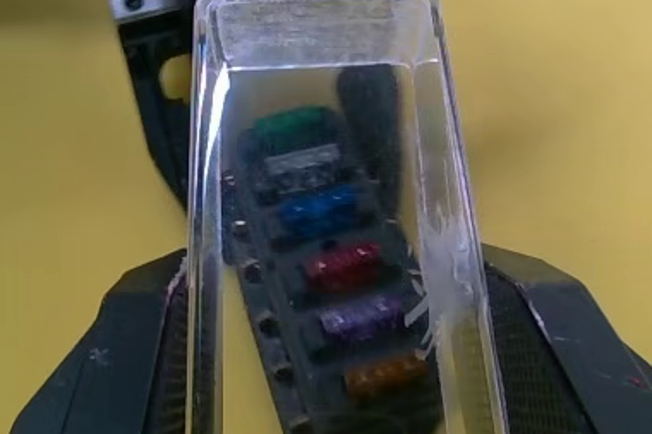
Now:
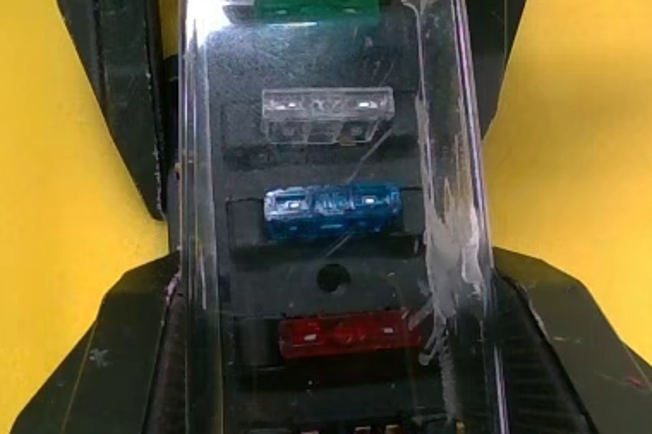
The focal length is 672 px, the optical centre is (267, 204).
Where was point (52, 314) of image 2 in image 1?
hidden
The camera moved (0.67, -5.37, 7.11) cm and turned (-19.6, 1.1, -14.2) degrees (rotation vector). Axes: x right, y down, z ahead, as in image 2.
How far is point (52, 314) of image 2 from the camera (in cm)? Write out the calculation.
Match in image 1: hidden, so can't triangulate
Estimated depth ≈ 12.0 cm
